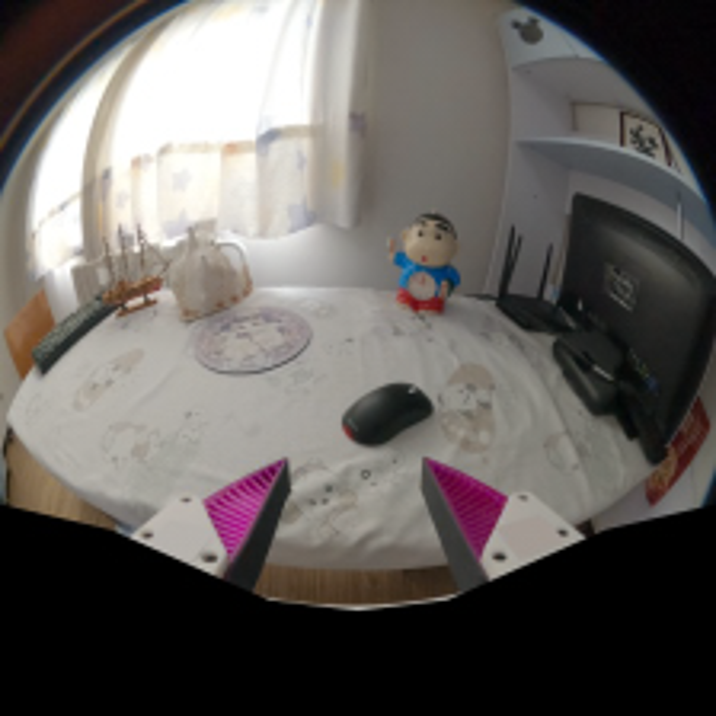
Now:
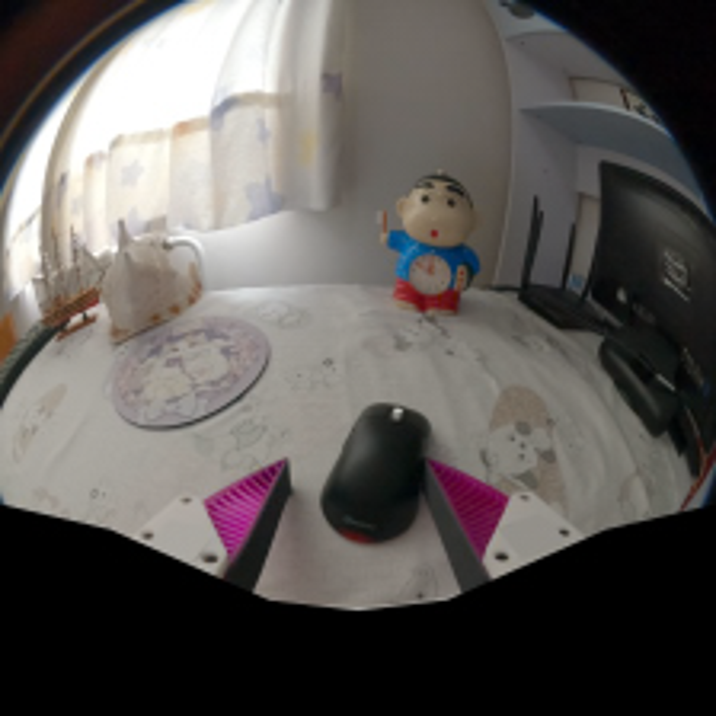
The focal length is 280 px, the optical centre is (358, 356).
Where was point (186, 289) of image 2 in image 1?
[242, 284]
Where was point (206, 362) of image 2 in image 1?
[268, 336]
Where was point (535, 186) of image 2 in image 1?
[523, 211]
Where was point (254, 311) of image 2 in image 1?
[296, 305]
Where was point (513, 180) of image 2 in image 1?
[504, 205]
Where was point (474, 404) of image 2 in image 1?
[439, 370]
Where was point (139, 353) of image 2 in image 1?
[211, 328]
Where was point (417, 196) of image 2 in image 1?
[415, 230]
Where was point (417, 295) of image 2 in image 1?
[412, 300]
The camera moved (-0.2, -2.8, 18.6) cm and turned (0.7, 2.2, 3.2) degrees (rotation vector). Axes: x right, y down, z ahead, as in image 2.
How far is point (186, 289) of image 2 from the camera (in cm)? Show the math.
Match in image 1: (242, 284)
Lens distortion: too large to triangulate
Depth by eye ≈ 43.1 cm
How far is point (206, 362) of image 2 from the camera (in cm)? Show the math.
Match in image 1: (268, 336)
Lens distortion: too large to triangulate
Depth by eye ≈ 30.3 cm
